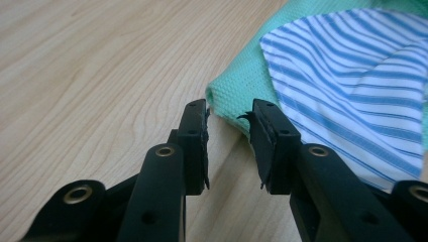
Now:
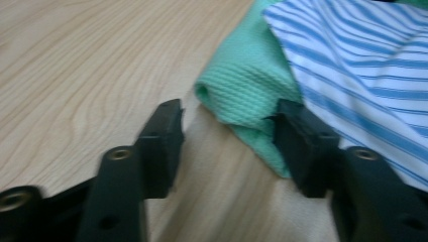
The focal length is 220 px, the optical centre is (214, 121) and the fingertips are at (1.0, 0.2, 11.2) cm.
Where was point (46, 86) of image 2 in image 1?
[112, 100]
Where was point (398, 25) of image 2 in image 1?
[398, 37]
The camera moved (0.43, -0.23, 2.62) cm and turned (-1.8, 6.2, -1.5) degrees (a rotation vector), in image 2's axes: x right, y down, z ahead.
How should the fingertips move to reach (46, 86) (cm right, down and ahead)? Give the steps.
Match in image 1: (112, 100)
Lens distortion: small
Corrected for the turn = (112, 100) rotated by (1.8, -6.2, 1.5) degrees = (82, 88)
Disparity in x = 82 - 46 = 36 px
Pixels from centre = 82 - 214 = -132 px
Depth = (focal length * move right - pixels from centre * move ahead) / disparity = (220 * 0.43 - (-132) * 2.62) / 36 = (94.6 - (-345.84)) / 36 = 440.44 / 36 = 12.2 cm
Right of the camera = (x - centre x) * depth / focal length = (46 - 214) * 12.2 / 220 = -9.3 cm
Down from the camera = (y - centre y) * depth / focal length = (86 - 121) * 12.2 / 220 = -1.9 cm
Offset = (right, down, depth) - fingertips = (-9.3, -1.9, 12.2) - (1.0, 0.2, 11.2) = (-10.3, -2.1, 1.0) cm
If I closed now, would that point be between the fingertips? no
